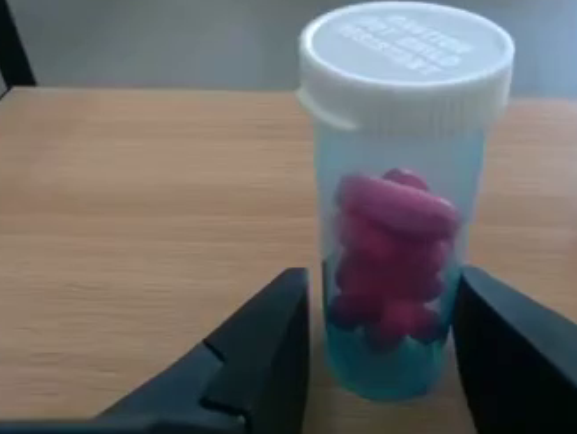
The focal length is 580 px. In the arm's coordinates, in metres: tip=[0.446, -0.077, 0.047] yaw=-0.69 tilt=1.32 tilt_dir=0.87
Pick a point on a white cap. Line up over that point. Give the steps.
White cap: pixel (406, 62)
Spot straight below the gripper: (388, 302)
Error right in the image ≈ -0.003 m
Error up in the image ≈ -0.012 m (measured in the arm's xy plane; from this camera angle, the point appears above the landing spot)
Image right, in the arm's axes = (cos(yaw), sin(yaw)) = (cos(-0.69), sin(-0.69)) = (0.771, -0.637)
Image up, in the arm's axes = (-sin(yaw), cos(yaw)) = (0.637, 0.771)
Move = error right * image right + error up * image up = -0.003 * (0.771, -0.637) + (-0.012) * (0.637, 0.771) = (-0.010, -0.007) m
New position = tip + move = (0.446, -0.077) + (-0.010, -0.007) = (0.436, -0.084) m
Length of the move = sqrt((-0.010)^2 + (-0.007)^2) = 0.012 m
Lined up before the move (within 0.02 m)? 0.012 < 0.02, so yes
